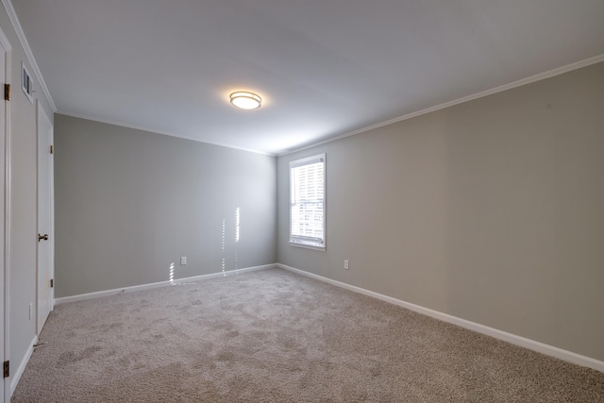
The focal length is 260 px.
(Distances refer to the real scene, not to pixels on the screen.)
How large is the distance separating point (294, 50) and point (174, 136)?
3056 mm

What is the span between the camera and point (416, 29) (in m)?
1.78

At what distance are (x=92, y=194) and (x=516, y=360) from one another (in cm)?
507

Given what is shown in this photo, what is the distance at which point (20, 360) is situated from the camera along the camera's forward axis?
76.3 inches

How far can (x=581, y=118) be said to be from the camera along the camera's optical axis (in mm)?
2160

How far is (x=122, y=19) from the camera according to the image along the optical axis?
1708 mm

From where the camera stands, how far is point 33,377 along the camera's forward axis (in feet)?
6.23

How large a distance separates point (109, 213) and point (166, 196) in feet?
2.55

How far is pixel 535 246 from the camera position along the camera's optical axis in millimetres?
2373

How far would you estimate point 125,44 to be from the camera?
1.97 m

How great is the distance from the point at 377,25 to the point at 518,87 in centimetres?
173

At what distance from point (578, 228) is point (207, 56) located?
3344 mm

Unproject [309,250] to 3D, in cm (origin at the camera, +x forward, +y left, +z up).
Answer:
(480, -13, -90)

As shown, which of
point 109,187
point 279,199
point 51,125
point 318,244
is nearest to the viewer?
point 51,125

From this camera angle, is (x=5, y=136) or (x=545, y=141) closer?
(x=5, y=136)

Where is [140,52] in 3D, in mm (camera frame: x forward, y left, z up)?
(2062, 1275, 1174)

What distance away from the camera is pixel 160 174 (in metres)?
4.16

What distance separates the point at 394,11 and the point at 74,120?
405cm

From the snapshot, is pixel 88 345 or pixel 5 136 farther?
pixel 88 345

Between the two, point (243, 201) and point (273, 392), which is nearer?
point (273, 392)

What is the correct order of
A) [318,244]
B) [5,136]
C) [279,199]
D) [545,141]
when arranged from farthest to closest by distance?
[279,199], [318,244], [545,141], [5,136]

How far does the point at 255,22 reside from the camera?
5.65 ft

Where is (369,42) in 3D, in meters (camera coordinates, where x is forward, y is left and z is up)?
(1.92, -0.49, 1.16)
